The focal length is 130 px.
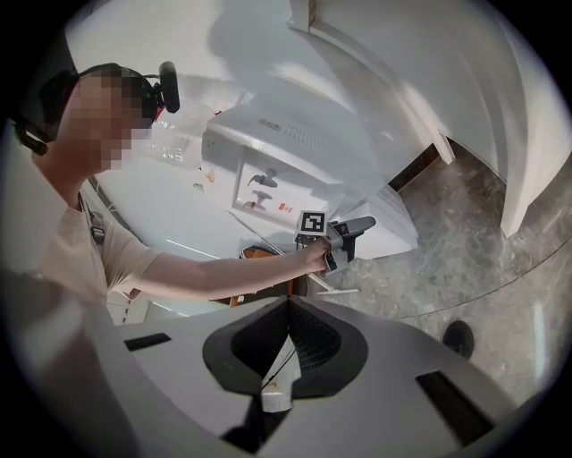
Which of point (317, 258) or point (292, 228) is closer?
point (317, 258)

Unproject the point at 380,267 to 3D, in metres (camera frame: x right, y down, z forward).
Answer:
(0.477, 0.186, 0.608)

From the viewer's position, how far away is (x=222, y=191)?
0.395 metres

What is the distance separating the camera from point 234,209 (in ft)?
1.525

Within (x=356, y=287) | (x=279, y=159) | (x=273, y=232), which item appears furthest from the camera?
(x=273, y=232)

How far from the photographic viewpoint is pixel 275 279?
27.7cm

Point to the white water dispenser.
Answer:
[267, 151]

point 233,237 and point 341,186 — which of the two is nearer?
point 341,186

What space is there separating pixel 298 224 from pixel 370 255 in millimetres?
537

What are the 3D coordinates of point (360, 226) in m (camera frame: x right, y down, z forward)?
(0.170, -0.010, 0.294)

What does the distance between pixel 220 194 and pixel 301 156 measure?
28.3 centimetres

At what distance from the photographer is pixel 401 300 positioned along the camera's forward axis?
1.450 ft

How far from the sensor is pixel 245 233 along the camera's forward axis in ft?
3.826

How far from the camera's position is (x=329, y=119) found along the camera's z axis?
1.376ft

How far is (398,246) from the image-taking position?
0.508 m

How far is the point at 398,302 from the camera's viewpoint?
1.481 ft

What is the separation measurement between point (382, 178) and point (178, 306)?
4.080 metres

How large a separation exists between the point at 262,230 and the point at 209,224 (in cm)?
49.9
